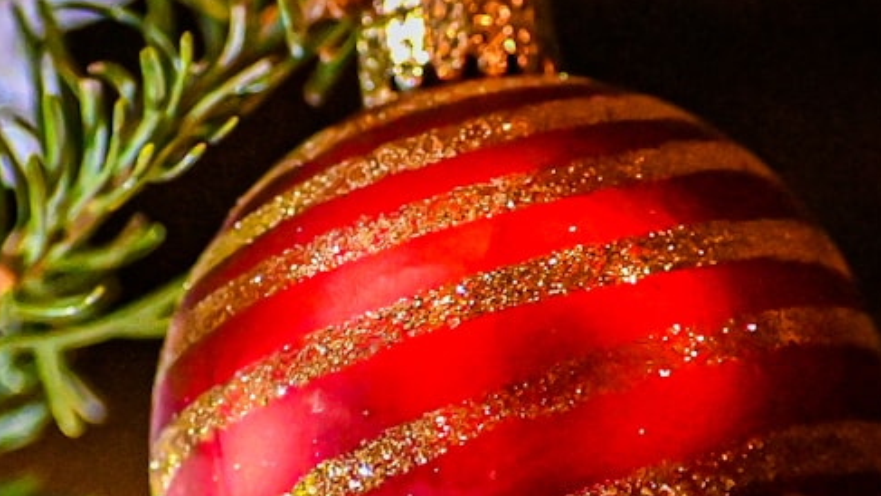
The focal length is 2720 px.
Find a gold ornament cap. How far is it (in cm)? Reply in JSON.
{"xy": [454, 29], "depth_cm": 25.7}
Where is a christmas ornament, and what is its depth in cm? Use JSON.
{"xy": [520, 415], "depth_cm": 22.4}
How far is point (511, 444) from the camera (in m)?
0.22
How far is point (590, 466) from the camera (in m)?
0.22
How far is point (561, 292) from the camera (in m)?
0.23
